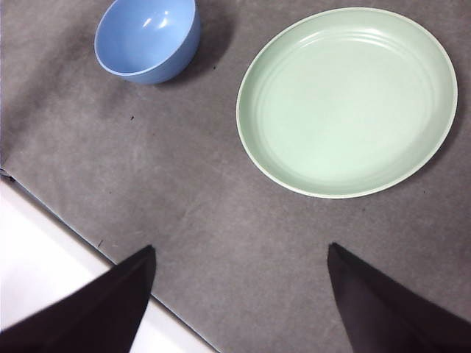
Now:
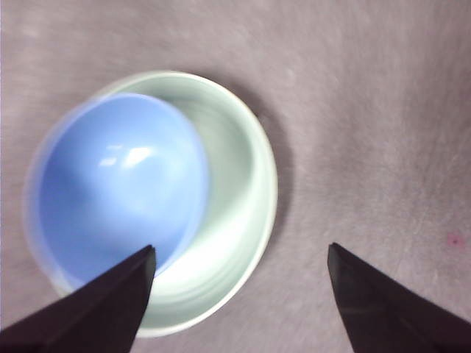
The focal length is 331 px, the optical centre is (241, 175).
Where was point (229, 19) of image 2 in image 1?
out of view
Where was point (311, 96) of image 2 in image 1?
out of view
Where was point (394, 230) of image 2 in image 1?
out of view
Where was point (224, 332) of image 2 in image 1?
[354, 222]
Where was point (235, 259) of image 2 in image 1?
[387, 171]
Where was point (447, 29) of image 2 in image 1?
out of view
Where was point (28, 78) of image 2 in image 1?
out of view
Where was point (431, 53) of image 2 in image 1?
out of view
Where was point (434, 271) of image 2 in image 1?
out of view
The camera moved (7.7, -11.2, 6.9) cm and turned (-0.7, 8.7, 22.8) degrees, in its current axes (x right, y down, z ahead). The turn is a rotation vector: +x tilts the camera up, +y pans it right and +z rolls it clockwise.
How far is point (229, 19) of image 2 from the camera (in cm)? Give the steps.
Same point in image 1: out of view, so can't triangulate
Depth by eye ≈ 29.3 cm
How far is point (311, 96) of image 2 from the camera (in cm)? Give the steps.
Same point in image 1: out of view, so can't triangulate
Depth by eye ≈ 26.1 cm
